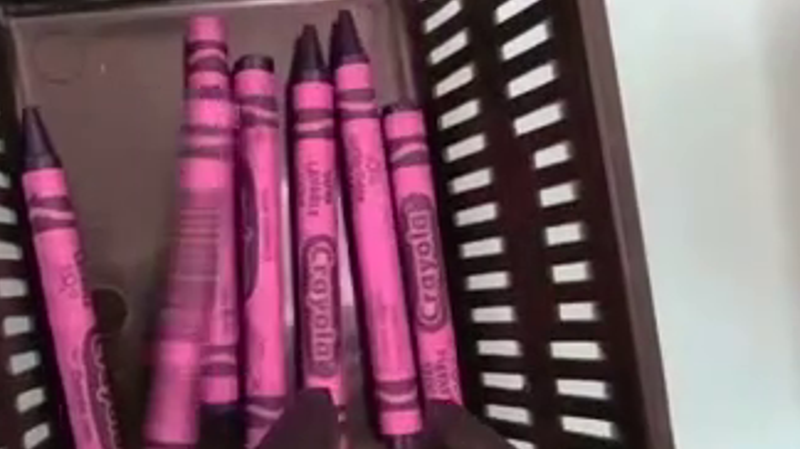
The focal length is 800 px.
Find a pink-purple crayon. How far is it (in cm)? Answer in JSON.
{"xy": [393, 383], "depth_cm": 15.4}
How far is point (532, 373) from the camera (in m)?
0.150
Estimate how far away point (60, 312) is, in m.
0.141
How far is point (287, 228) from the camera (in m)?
0.157
